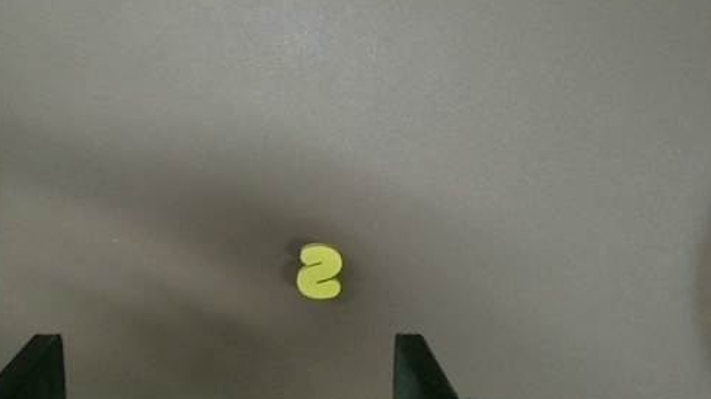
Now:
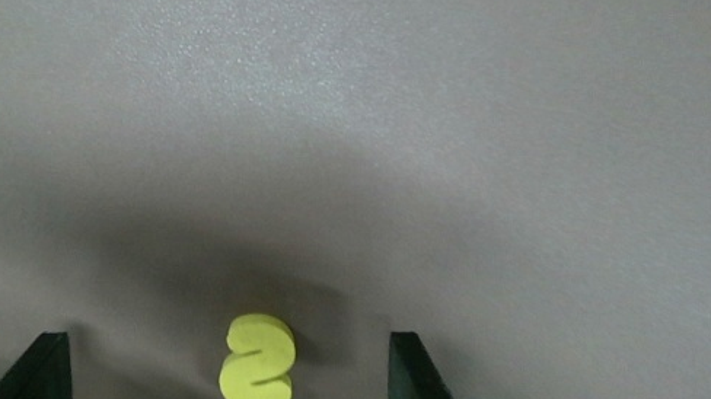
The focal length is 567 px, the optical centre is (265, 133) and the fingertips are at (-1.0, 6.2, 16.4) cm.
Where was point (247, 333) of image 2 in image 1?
[312, 253]
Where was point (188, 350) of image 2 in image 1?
[276, 265]
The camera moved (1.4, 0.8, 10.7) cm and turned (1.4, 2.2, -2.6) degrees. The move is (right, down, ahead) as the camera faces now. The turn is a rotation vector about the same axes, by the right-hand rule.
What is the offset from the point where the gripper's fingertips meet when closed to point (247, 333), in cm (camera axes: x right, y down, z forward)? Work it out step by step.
Same point in image 1: (312, 253)
Lens distortion: small
Without the rotation = (312, 253) rotated by (-1.4, -2.2, 2.6) degrees = (285, 269)
Parallax in y = 269 - 333 = -64 px
Pixels from centre = 269 - 133 = 136 px
Depth = (focal length * move down - pixels from centre * move ahead) / parallax = (567 * 0.8 - 136 * 10.7) / (-64) = (453.6 - 1455.2) / (-64) = -1001.6 / (-64) = 15.7 cm
Right of the camera = (x - centre x) * depth / focal length = (247 - 265) * 15.7 / 567 = -0.5 cm
Down from the camera = (y - centre y) * depth / focal length = (333 - 133) * 15.7 / 567 = 5.5 cm
Offset = (right, down, depth) - fingertips = (-0.5, 5.5, 15.7) - (-1.0, 6.2, 16.4) = (0.5, -0.7, -0.7) cm
Between the fingers? yes
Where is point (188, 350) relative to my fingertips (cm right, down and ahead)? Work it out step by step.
Same point in image 1: (276, 265)
Lens distortion: small
Without the rotation = (276, 265) rotated by (-1.4, -2.2, 2.6) degrees = (248, 280)
Parallax in y = 280 - 350 = -70 px
Pixels from centre = 280 - 133 = 147 px
Depth = (focal length * move down - pixels from centre * move ahead) / parallax = (567 * 0.8 - 147 * 10.7) / (-70) = (453.6 - 1572.9) / (-70) = -1119.3 / (-70) = 16.0 cm
Right of the camera = (x - centre x) * depth / focal length = (188 - 265) * 16.0 / 567 = -2.2 cm
Down from the camera = (y - centre y) * depth / focal length = (350 - 133) * 16.0 / 567 = 6.1 cm
Offset = (right, down, depth) - fingertips = (-2.2, 6.1, 16.0) - (-1.0, 6.2, 16.4) = (-1.2, -0.1, -0.4) cm
Between the fingers? yes
